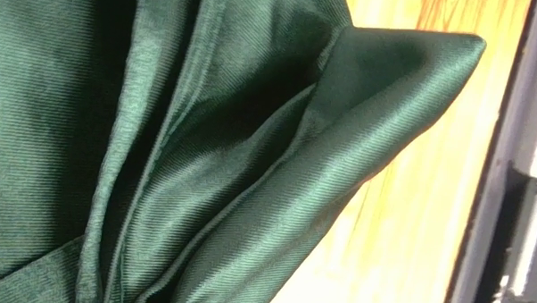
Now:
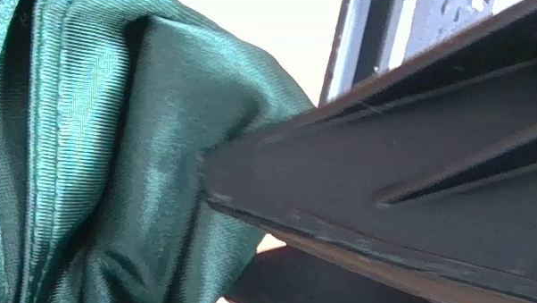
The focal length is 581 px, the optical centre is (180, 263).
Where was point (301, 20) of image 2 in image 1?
[440, 198]
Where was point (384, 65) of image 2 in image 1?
[517, 248]
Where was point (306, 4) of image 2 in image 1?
[444, 185]
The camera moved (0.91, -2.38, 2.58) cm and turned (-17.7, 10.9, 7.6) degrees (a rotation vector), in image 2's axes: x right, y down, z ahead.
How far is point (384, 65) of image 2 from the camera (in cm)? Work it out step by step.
Same point in image 1: (517, 248)
Lens distortion: small
With the camera's turn undone = (517, 248) rotated by (17.7, -10.9, -7.6) degrees = (382, 33)
Disparity in y = 33 − 65 = -32 px
Pixels from centre = 33 − 263 = -230 px
Depth = (focal length × move down − pixels from centre × move ahead) / disparity = (581 × (-2.38) − (-230) × 2.58) / (-32) = (-1382.78 − (-593.4)) / (-32) = -789.38 / (-32) = 24.7 cm
